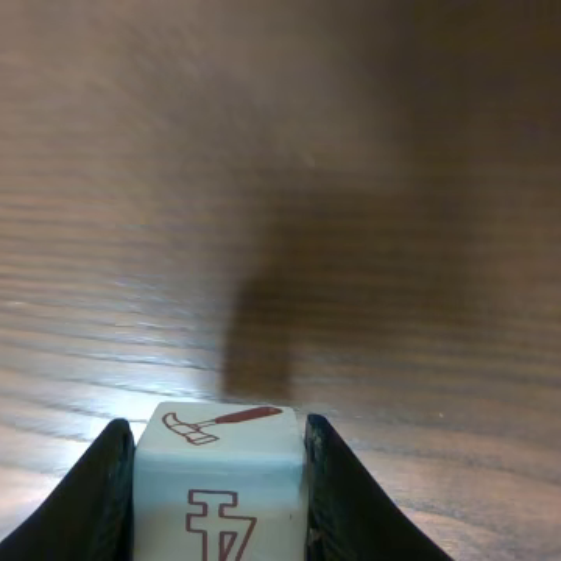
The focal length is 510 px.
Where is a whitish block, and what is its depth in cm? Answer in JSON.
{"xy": [220, 496], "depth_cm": 8.1}
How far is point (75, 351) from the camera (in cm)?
15.5
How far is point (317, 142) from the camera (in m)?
0.147
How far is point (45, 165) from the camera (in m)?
0.158
